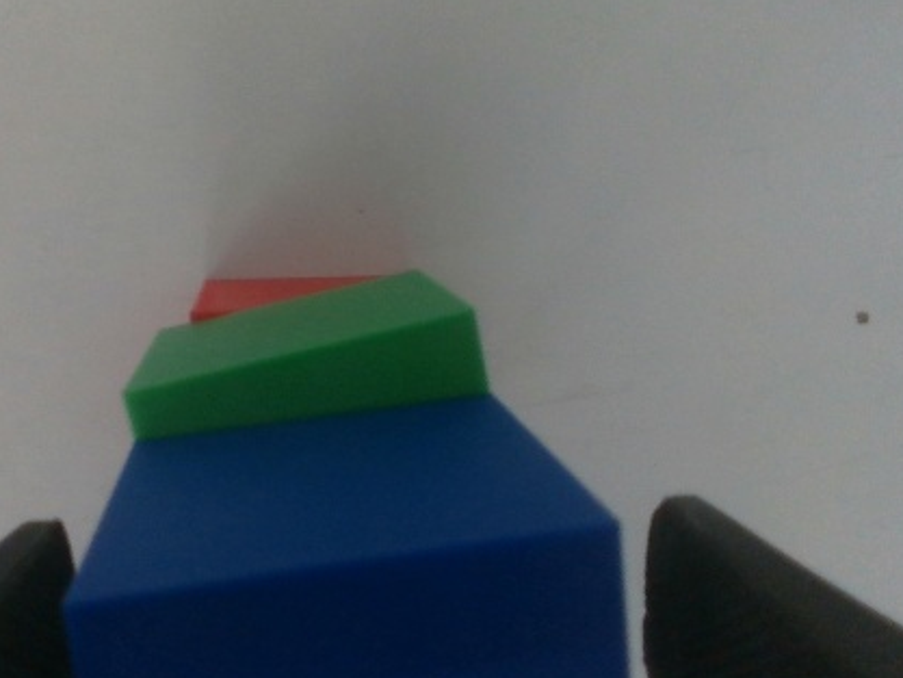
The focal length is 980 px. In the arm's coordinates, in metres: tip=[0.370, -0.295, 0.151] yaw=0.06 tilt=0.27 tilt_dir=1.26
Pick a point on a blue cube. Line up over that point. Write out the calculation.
Blue cube: pixel (354, 564)
Going straight down, the gripper lands at: (383, 573)
Error right in the image ≈ -0.006 m
Error up in the image ≈ 0.007 m
Image right, in the arm's axes = (cos(yaw), sin(yaw)) = (cos(0.06), sin(0.06)) = (0.998, 0.060)
Image up, in the arm's axes = (-sin(yaw), cos(yaw)) = (-0.060, 0.998)
Move = error right · image right + error up · image up = -0.006 · (0.998, 0.060) + 0.007 · (-0.060, 0.998) = (-0.006, 0.007) m
New position = tip + move = (0.370, -0.295) + (-0.006, 0.007) = (0.364, -0.288) m
Distance to move = √((-0.006)² + 0.007²) = 0.009 m
Lined up to begin with (within 0.02 m)? 0.009 < 0.02, so yes
